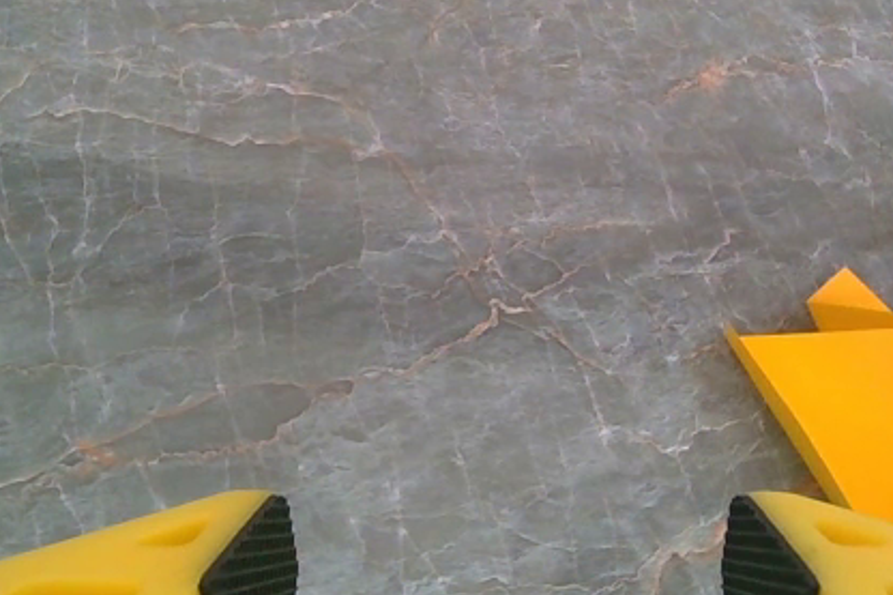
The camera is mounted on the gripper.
The side of the gripper that the paper plane is on is the right.
